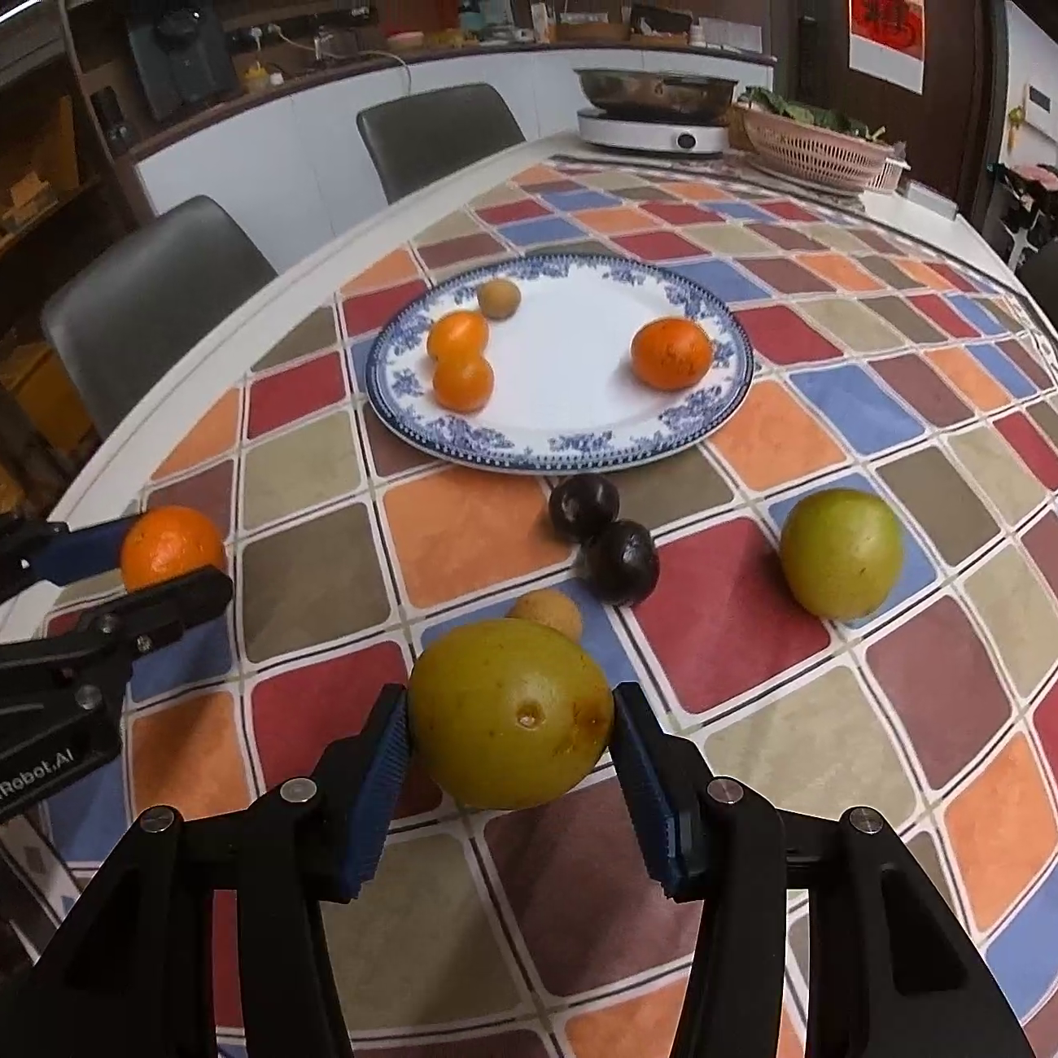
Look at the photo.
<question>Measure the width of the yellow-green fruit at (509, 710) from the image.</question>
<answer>4.6 cm</answer>
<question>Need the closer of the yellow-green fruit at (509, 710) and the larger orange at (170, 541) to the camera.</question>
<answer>The yellow-green fruit is in front.</answer>
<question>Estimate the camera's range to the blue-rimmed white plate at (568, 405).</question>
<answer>Somewhere near 24.3 cm.</answer>
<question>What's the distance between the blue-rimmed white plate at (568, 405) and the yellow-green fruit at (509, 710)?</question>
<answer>It comes to 18.2 cm.</answer>
